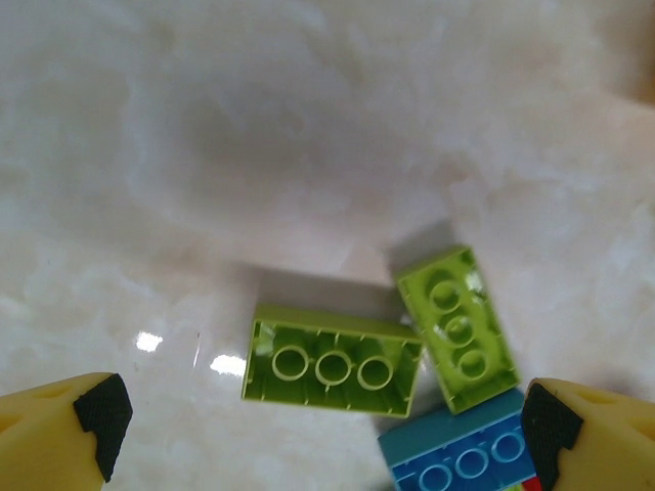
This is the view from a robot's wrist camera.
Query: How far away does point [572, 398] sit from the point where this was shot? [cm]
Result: 7.8cm
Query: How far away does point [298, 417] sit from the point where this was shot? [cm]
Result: 17.3cm
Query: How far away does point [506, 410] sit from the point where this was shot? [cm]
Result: 15.8cm
